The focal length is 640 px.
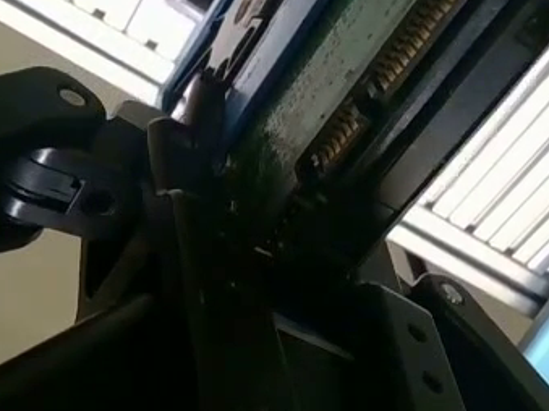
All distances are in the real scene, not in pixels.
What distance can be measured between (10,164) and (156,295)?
0.106 ft

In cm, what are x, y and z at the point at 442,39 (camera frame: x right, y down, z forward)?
(2.5, -2.5, 9.7)

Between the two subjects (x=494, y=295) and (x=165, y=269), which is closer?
(x=165, y=269)

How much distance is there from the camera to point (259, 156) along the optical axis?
0.401 ft

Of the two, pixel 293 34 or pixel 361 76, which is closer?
pixel 361 76

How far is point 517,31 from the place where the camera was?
0.308ft

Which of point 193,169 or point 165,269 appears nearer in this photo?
point 165,269

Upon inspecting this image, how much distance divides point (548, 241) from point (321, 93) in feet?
1.509

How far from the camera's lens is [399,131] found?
0.335ft

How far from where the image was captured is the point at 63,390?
70 mm

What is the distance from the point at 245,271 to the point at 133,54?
37.5 cm

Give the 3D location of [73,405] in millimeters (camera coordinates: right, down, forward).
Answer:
(-22, 21, 69)

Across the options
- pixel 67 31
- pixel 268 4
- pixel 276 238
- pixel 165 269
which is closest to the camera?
pixel 165 269

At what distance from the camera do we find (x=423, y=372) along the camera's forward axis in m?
0.093

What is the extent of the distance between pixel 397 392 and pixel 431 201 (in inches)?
16.81

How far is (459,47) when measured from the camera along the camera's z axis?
0.316 ft

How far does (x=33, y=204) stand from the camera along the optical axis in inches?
4.08

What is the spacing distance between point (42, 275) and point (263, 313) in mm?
1587

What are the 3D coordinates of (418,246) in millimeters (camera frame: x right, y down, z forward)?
(113, 32, 522)

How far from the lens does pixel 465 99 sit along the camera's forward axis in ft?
0.325

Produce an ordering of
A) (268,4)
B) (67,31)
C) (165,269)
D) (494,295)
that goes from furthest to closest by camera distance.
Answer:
1. (494,295)
2. (67,31)
3. (268,4)
4. (165,269)

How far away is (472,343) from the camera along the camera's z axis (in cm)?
11.3

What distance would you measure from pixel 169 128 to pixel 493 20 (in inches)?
2.44
